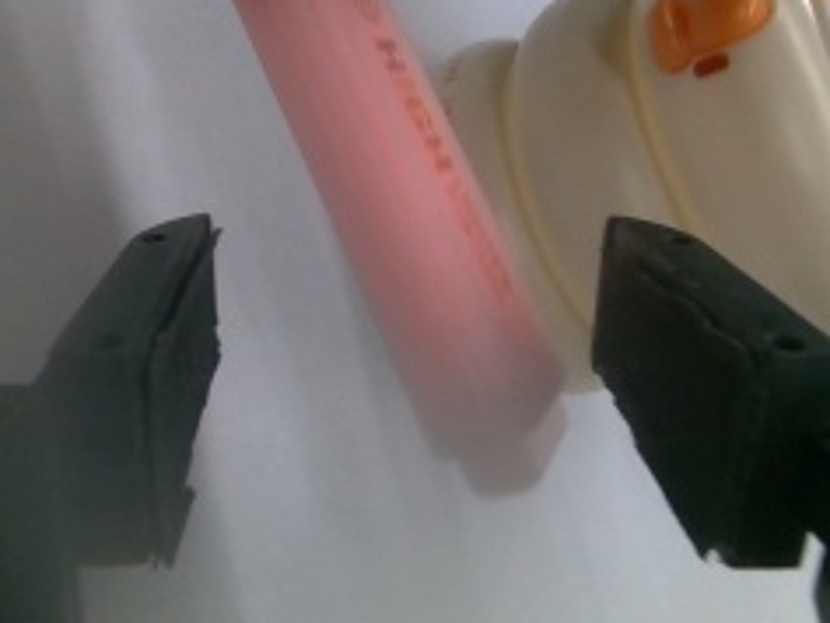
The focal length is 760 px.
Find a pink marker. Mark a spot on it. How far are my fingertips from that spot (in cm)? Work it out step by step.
Where the fingertips would meet: pixel (398, 281), depth ≈ 11.2 cm
Pink marker: pixel (372, 134), depth ≈ 9.5 cm
Ahead = object depth - fingertip depth = 9.5 - 11.2 = -1.7 cm
Right of the fingertips ≈ -0.5 cm
Down from the fingertips ≈ -2.0 cm
Total distance = √(ahead² + right² + down²) = √((-1.7)² + (-0.5)² + (-2.0)²) = 2.7 cm
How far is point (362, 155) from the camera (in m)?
0.095
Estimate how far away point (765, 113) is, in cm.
13.8
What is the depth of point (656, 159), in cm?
15.4
